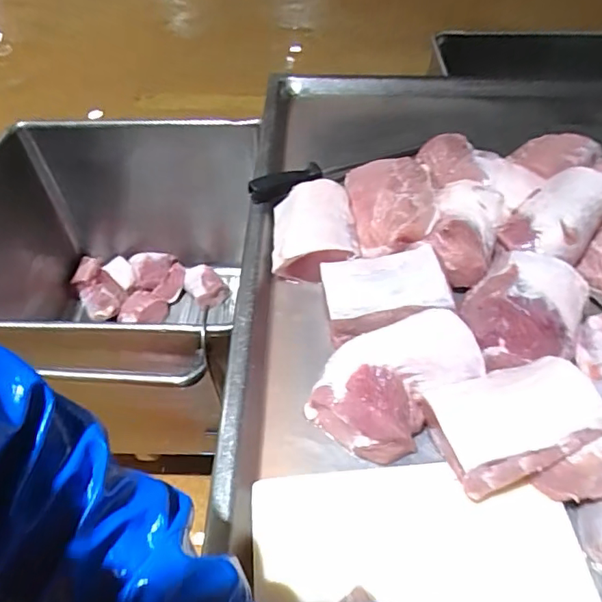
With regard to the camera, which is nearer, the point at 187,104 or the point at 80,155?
the point at 80,155

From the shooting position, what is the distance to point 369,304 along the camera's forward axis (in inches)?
24.65

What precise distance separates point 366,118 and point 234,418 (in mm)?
687

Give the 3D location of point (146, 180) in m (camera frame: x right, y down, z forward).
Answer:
(-0.424, -0.331, 1.423)

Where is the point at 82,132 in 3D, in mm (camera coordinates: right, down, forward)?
(-574, -443, 1365)

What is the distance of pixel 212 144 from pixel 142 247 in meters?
0.45

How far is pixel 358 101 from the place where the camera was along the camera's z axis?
1.02 m

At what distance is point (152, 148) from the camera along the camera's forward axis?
1338 mm

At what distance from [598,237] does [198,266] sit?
1.09 meters

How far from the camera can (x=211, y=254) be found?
1.57 meters

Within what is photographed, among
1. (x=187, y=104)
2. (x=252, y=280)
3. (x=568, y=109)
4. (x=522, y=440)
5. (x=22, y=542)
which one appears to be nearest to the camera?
(x=22, y=542)

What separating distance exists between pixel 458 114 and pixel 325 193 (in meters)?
0.42

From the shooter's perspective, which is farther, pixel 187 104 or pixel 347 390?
pixel 187 104

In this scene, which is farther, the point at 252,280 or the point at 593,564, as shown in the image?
the point at 252,280

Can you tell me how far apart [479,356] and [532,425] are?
97mm

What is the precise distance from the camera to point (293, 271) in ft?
2.34

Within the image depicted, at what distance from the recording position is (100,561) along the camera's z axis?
13.00 inches

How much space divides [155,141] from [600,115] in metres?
0.99

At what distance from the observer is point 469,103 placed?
99.6cm

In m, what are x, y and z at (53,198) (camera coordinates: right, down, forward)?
(-0.641, -0.265, 1.347)

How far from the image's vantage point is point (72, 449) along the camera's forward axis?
0.35m

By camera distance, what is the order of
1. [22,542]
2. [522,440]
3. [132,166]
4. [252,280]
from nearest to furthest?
[22,542] < [522,440] < [252,280] < [132,166]

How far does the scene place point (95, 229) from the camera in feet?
5.08
